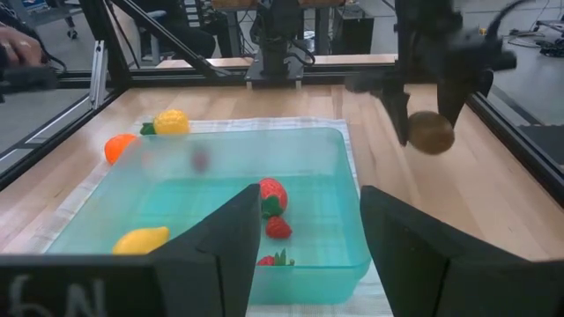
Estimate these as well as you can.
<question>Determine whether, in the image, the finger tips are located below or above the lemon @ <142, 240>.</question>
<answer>above</answer>
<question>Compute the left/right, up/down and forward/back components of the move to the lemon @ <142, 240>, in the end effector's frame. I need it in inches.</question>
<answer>left by 5.4in, down by 4.2in and forward by 4.8in</answer>
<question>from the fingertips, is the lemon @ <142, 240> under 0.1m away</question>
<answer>no</answer>
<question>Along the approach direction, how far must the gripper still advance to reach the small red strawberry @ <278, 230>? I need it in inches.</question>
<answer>6.0in</answer>
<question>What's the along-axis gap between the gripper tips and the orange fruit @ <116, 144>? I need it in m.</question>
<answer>0.287m</answer>
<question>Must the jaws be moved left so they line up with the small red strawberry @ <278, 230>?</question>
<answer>yes</answer>
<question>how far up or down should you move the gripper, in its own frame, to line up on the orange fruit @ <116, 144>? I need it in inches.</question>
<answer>down by 2.7in</answer>
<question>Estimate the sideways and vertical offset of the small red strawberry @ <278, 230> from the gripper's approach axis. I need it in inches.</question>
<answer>left by 0.5in and down by 4.5in</answer>
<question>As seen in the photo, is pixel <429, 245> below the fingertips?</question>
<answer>yes</answer>
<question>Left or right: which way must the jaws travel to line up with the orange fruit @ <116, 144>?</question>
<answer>left</answer>
